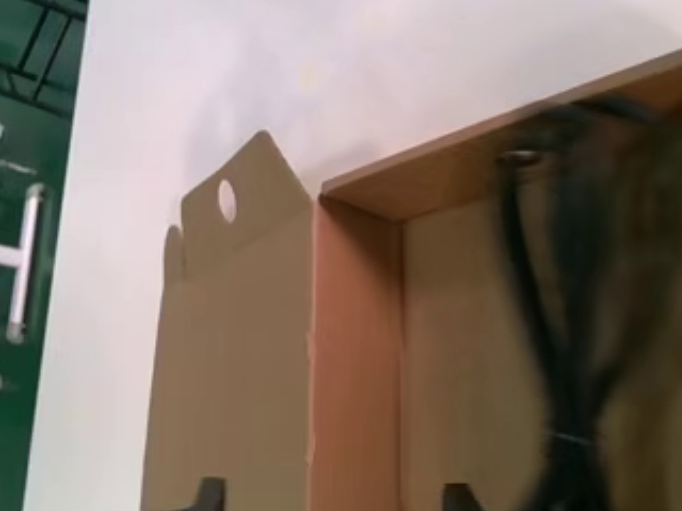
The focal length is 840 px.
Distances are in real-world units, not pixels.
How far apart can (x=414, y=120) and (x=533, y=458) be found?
0.573 feet

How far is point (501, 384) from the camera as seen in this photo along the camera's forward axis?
1.139ft

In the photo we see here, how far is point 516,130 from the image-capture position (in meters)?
0.314

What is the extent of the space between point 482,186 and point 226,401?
0.550 feet

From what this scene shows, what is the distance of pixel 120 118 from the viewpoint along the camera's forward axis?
2.181ft

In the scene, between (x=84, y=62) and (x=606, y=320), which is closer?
(x=606, y=320)

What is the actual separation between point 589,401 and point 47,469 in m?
0.453

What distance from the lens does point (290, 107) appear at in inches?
19.55

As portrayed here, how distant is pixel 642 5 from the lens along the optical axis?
338 millimetres

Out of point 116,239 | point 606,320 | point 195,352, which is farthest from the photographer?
point 116,239

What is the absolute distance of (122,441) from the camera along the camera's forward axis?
55.5 cm

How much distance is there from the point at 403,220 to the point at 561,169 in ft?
0.288

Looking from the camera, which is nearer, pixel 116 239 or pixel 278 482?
pixel 278 482

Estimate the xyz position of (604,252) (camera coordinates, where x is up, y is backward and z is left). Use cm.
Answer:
(0.1, -32.4, -10.0)

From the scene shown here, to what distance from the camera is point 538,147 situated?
0.324 meters

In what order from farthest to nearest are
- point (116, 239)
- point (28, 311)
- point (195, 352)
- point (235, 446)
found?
1. point (28, 311)
2. point (116, 239)
3. point (195, 352)
4. point (235, 446)

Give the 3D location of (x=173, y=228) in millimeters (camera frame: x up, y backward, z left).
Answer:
(17, -532, 107)

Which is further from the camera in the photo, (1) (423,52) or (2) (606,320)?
(1) (423,52)

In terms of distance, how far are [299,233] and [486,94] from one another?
0.107m

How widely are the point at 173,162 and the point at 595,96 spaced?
1.189ft

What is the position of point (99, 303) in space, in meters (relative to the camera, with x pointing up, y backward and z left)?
(-0.036, -0.622, 0.182)

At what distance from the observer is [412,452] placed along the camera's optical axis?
37.4 centimetres

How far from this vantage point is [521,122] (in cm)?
30.6
